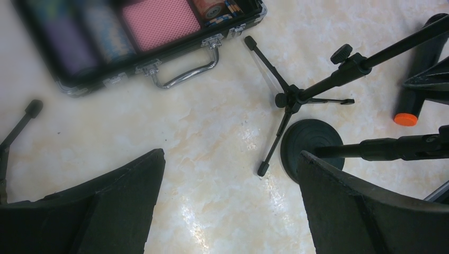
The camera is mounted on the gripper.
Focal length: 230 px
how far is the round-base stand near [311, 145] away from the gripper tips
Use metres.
0.242 m
